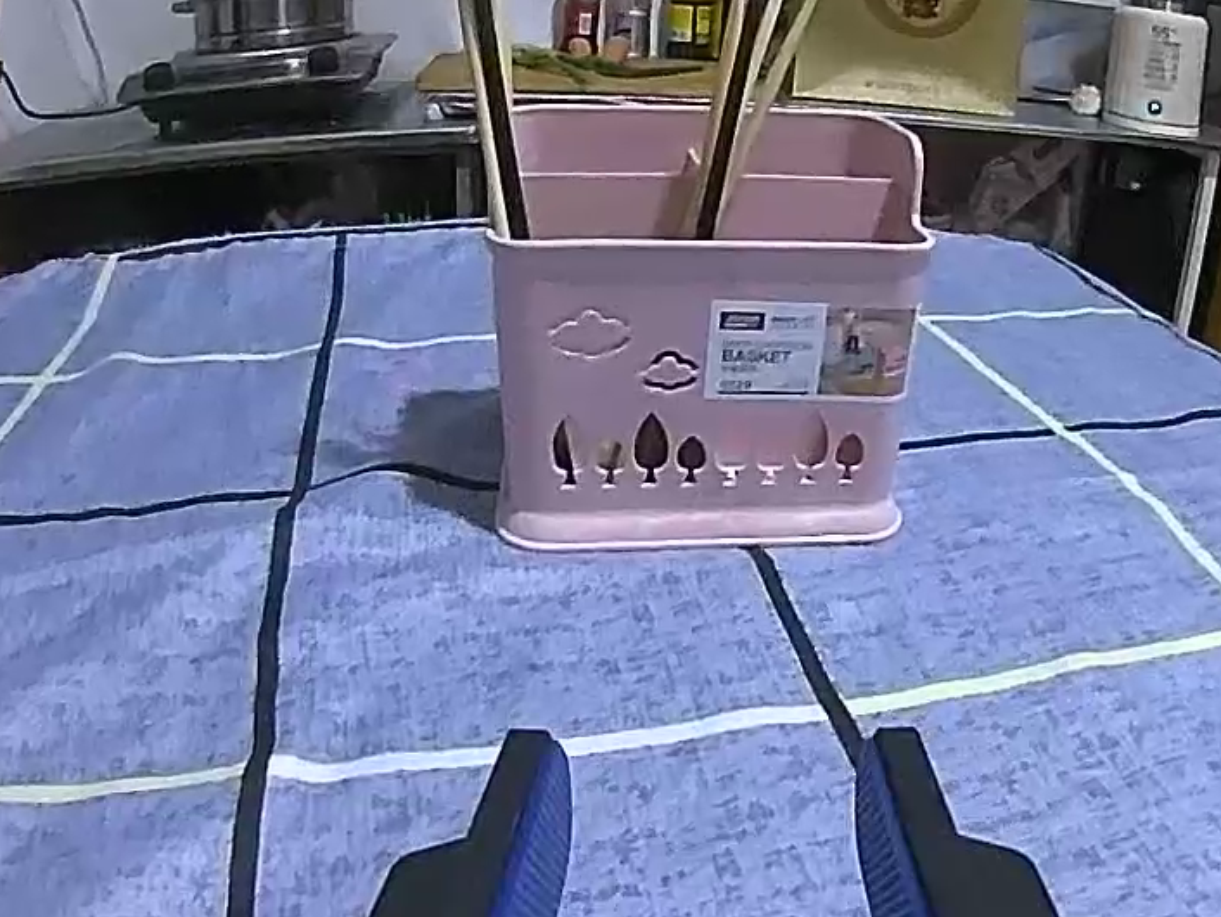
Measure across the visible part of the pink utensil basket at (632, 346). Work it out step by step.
Real span: about 13.8 cm
Opposite edges: (498, 327), (916, 323)
Span in the image = sqrt((916 - 498)^2 + (327 - 323)^2) = 418 px
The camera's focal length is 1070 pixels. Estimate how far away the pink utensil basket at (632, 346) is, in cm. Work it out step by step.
Depth = focal length * real span / span in the image = 1070 * 13.8 / 418 = 35.3 cm
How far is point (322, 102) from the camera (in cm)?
118.1
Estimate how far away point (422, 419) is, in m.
0.447
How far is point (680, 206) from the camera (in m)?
0.364
